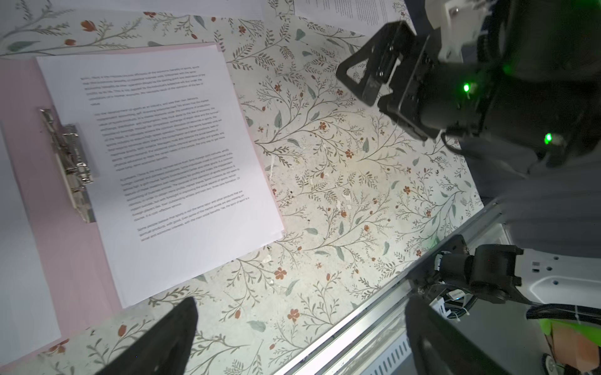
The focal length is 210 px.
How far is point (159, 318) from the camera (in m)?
0.266
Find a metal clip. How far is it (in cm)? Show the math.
Location: (69, 159)
Opposite edges: (57, 118), (92, 222)
Apparent size = √((92 - 57)² + (222 - 118)²) = 110 px
True size ≈ 12.5 cm
Depth = focal length · true size / apparent size = 210 · 12.5 / 110 = 23.9 cm
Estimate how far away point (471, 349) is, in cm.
6.5
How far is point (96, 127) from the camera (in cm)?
26.8
